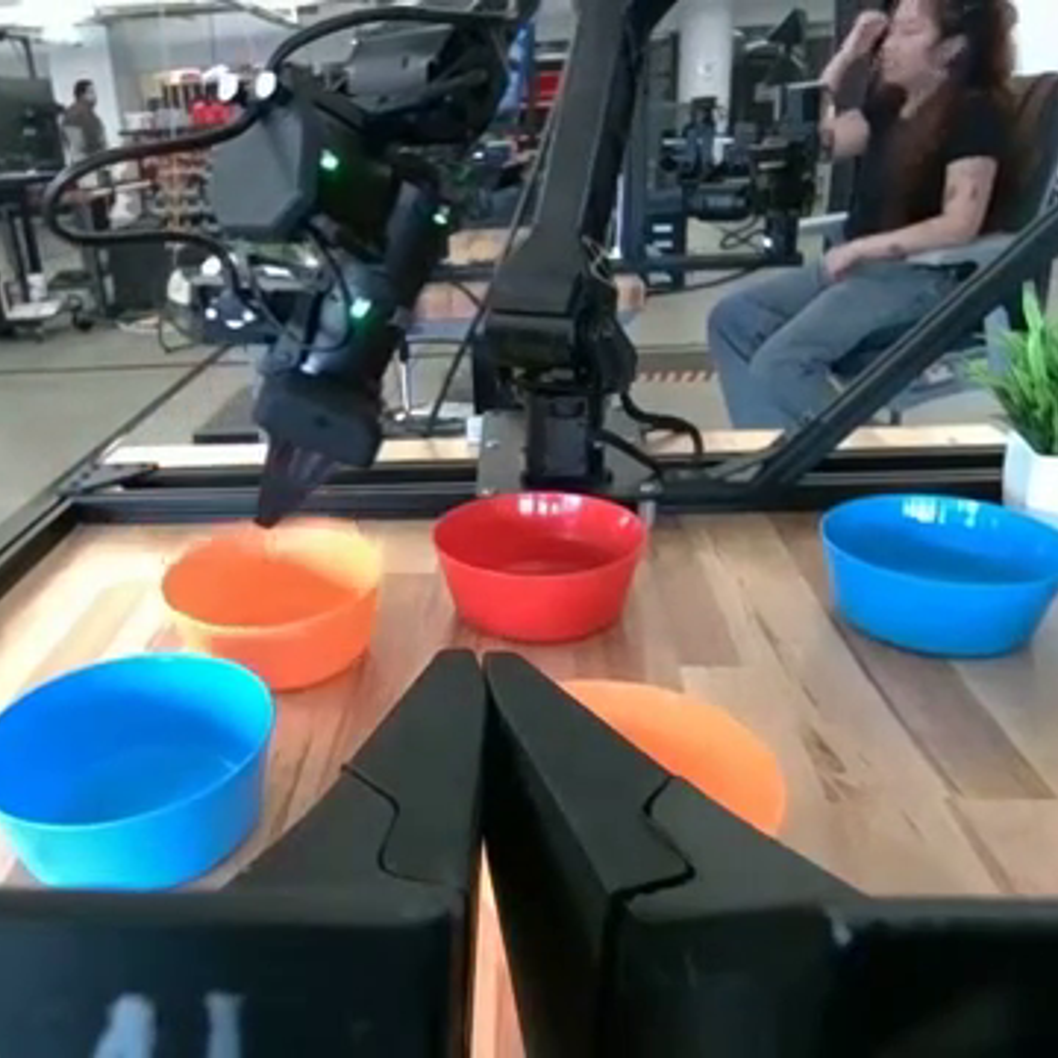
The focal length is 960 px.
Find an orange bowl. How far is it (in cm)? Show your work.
Location: (703, 747)
Edges: (605, 682), (785, 799)
Apparent span = sqrt((785 - 605)**2 + (799 - 682)**2) = 215 px
Real span ~ 8.2 cm
Depth = focal length * real span / apparent span = 960 * 8.2 / 215 = 36.6 cm
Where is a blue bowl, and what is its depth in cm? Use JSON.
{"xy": [116, 765], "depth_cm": 42.7}
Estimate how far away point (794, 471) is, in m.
0.662
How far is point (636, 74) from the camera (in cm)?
62.8
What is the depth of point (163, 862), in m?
0.351
